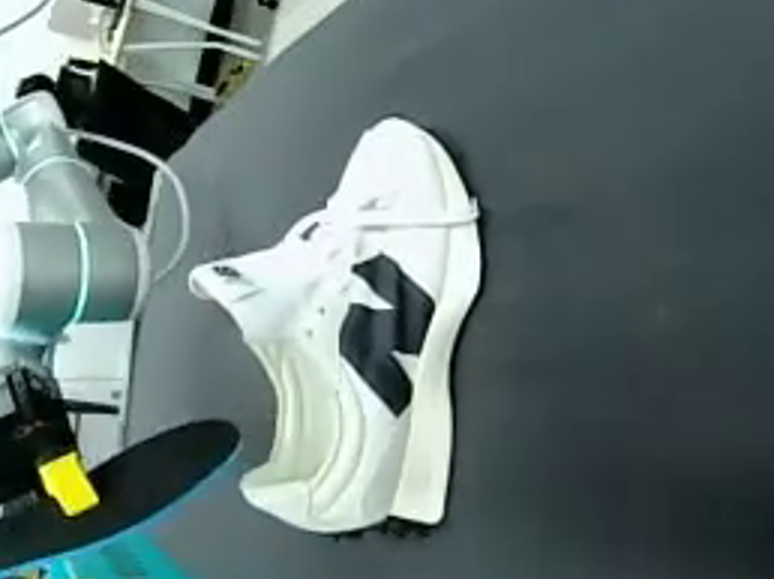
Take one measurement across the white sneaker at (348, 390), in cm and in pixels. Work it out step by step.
True span ≈ 21.0 cm
Opposite edges: (328, 203), (364, 525)
Apparent span = √((364 - 328)² + (525 - 203)²) = 324 px
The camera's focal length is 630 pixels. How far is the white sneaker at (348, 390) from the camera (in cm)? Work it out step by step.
Depth = focal length · true span / apparent span = 630 · 21.0 / 324 = 40.8 cm
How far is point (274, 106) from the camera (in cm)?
75.3
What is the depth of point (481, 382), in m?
0.389
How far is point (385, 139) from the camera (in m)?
0.423
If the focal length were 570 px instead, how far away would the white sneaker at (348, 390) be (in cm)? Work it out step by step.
Depth = focal length · true span / apparent span = 570 · 21.0 / 324 = 36.9 cm
